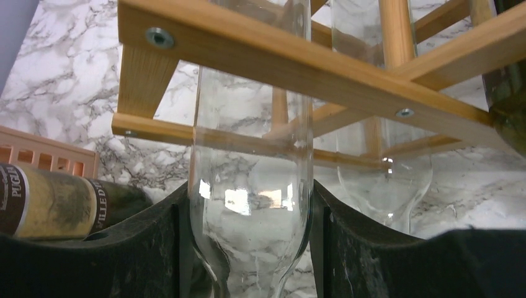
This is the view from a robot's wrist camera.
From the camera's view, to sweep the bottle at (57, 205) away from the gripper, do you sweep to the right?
no
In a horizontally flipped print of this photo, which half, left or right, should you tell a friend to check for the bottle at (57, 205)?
right
